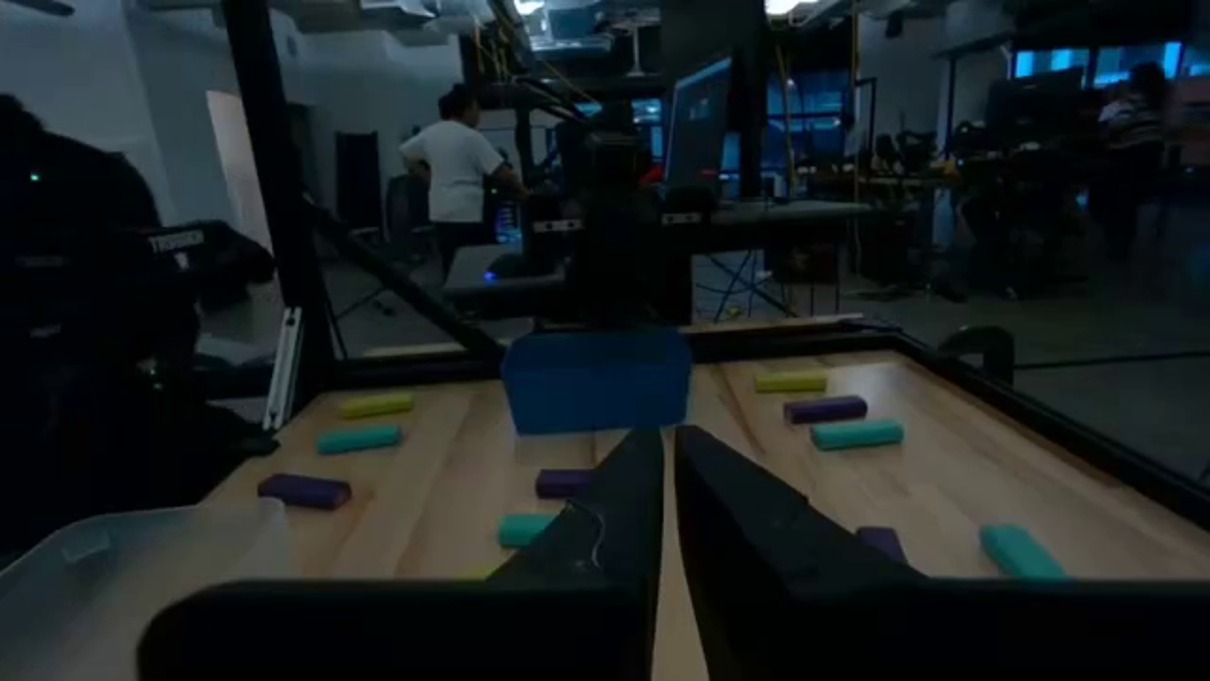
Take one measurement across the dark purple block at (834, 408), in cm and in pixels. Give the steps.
Actual size ~ 8.0 cm
Edge pixels: (785, 414), (866, 405)
Apparent size = sqrt((866 - 785)**2 + (414 - 405)**2) = 81 px
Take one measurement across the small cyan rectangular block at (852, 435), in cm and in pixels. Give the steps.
Actual size ~ 8.1 cm
Edge pixels: (812, 438), (902, 432)
Apparent size = sqrt((902 - 812)**2 + (438 - 432)**2) = 90 px
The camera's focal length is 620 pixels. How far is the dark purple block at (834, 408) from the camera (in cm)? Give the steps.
Distance from the camera = focal length * actual size / apparent size = 620 * 8.0 / 81 = 61.2 cm
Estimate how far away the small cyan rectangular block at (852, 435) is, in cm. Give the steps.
Distance from the camera = focal length * actual size / apparent size = 620 * 8.1 / 90 = 55.8 cm
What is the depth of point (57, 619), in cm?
35.6
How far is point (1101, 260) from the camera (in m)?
4.18
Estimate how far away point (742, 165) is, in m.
1.13
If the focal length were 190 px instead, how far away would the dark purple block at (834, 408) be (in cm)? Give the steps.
Distance from the camera = focal length * actual size / apparent size = 190 * 8.0 / 81 = 18.8 cm
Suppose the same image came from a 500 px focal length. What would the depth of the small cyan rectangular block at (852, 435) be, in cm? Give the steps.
Distance from the camera = focal length * actual size / apparent size = 500 * 8.1 / 90 = 45.0 cm
